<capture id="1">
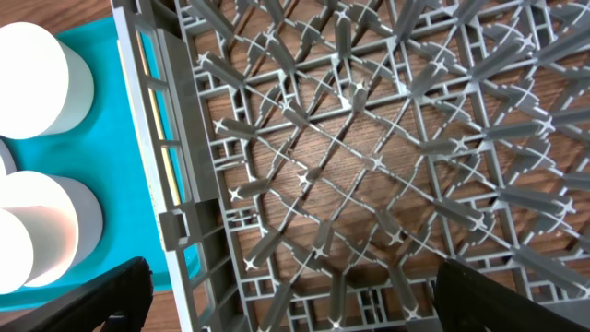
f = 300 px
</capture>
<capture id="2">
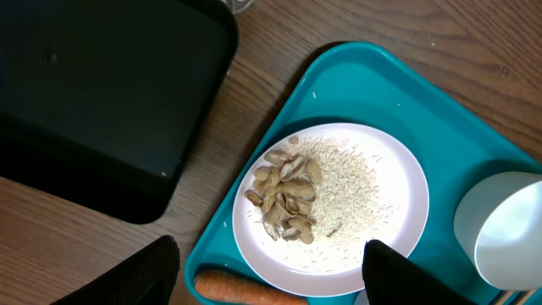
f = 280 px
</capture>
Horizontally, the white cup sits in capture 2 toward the right.
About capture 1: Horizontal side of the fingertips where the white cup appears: left
